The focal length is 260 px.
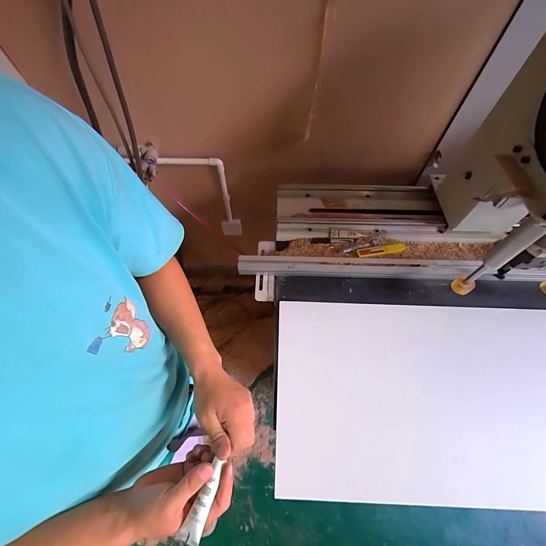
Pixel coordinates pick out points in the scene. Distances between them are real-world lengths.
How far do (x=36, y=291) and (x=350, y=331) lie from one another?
2.018 ft

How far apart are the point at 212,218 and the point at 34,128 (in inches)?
39.18

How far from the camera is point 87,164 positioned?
219 millimetres

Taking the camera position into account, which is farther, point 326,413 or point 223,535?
point 223,535

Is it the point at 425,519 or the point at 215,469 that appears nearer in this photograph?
the point at 215,469

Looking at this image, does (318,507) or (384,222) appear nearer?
(384,222)

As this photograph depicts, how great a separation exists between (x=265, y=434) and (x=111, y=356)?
3.830 ft

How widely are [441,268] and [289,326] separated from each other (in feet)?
1.47

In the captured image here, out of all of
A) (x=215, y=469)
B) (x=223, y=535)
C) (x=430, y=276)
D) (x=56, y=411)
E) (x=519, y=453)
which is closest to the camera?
(x=56, y=411)

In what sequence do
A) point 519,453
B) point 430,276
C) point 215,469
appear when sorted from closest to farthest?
point 215,469, point 519,453, point 430,276

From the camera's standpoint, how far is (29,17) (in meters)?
0.57

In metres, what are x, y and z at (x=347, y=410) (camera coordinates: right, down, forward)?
(0.170, 0.316, 0.596)

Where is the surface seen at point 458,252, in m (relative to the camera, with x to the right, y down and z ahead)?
(0.555, -0.060, 0.778)

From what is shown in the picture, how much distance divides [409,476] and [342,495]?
14.0 cm

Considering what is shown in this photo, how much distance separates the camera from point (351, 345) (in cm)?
65.5

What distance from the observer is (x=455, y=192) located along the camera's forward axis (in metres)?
0.70

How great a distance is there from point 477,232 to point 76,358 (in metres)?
0.97

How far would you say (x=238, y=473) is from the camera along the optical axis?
3.855 feet

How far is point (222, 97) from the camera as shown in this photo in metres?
0.63

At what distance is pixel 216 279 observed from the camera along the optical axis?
165.0 centimetres

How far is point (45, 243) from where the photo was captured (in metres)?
0.20

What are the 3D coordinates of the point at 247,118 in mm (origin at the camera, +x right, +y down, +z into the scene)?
(-72, -434, 732)

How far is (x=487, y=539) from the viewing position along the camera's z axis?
110.7cm
